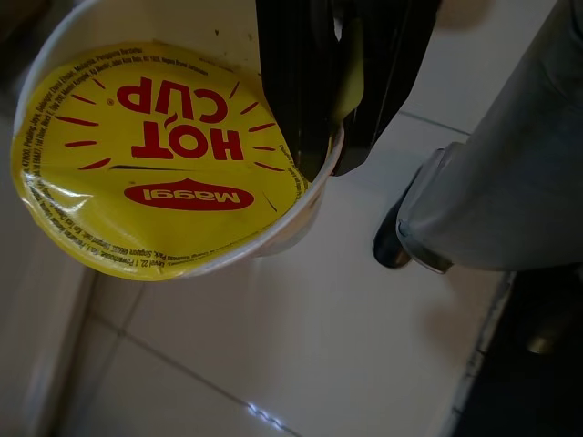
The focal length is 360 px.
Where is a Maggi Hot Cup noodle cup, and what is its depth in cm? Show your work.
Pixel: (152, 166)
Edge pixels: (34, 217), (259, 98)
Apparent span = sqrt((259 - 34)^2 + (217 - 98)^2) = 255 px
True span ≈ 8.0 cm
Distance = focal length * true span / apparent span = 360 * 8.0 / 255 = 11.3 cm
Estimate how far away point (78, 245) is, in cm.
8.6
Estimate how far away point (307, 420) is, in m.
0.614
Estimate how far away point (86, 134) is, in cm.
10.4
